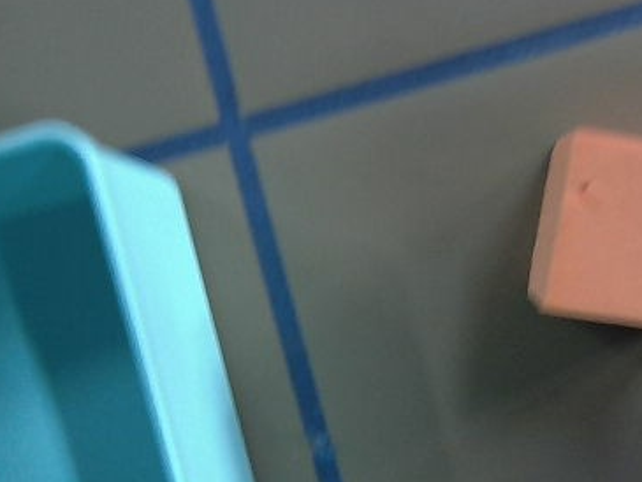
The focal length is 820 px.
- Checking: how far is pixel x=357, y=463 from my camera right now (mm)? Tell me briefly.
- I'd say 346 millimeters.
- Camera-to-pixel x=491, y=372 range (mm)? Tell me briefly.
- 336 millimeters from the camera.
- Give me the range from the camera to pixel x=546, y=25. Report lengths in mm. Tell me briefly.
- 325 millimeters or so.
